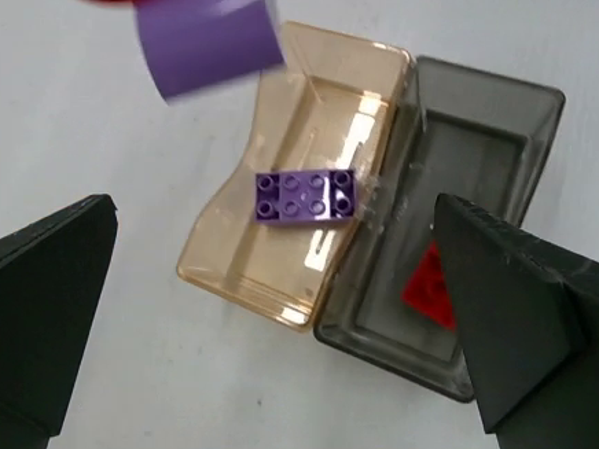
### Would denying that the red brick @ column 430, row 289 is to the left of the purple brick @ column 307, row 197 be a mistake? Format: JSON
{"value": "no"}

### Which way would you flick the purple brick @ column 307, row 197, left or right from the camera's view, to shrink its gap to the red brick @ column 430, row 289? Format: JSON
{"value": "right"}

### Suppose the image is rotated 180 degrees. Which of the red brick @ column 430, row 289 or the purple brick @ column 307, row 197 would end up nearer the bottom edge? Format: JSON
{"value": "the purple brick"}

